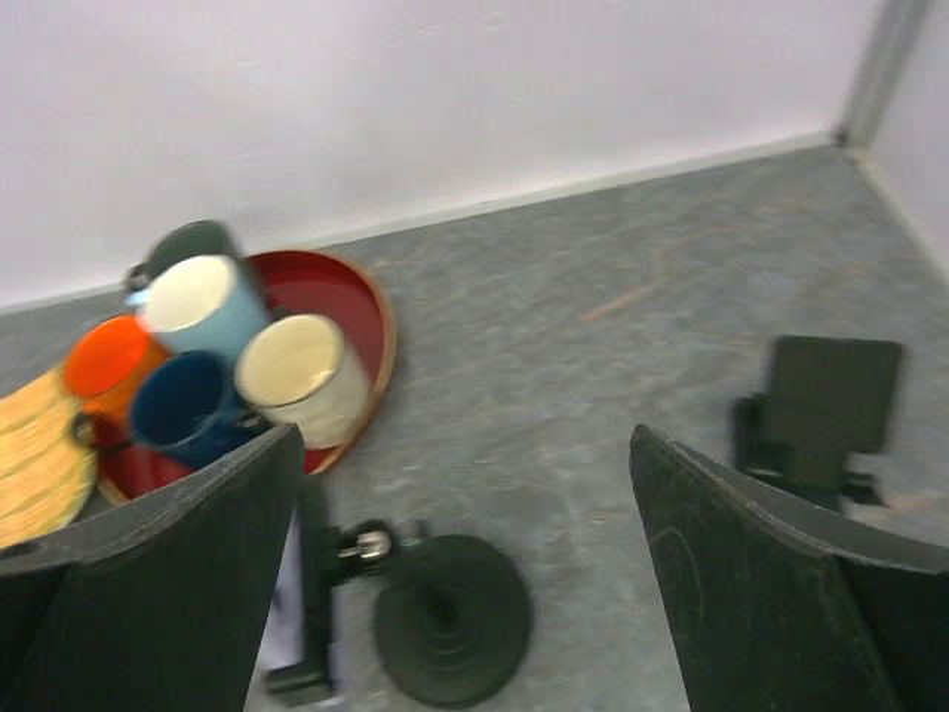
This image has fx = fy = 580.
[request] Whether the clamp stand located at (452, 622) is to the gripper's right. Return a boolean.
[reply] false
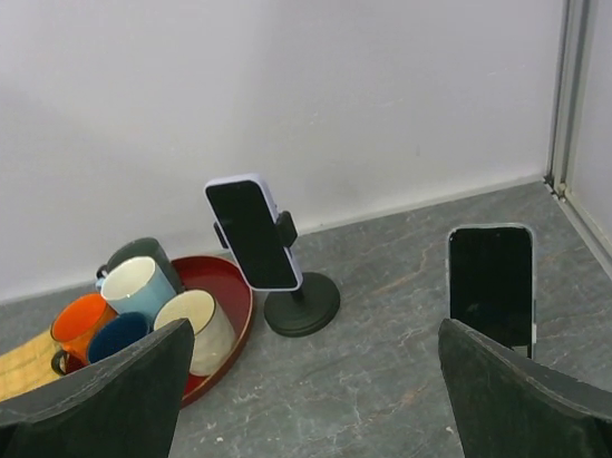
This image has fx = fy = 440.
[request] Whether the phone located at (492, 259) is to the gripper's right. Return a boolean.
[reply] true
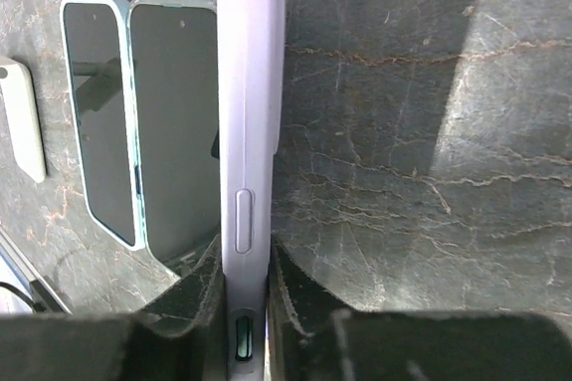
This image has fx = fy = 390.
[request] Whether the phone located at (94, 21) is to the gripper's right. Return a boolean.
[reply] false
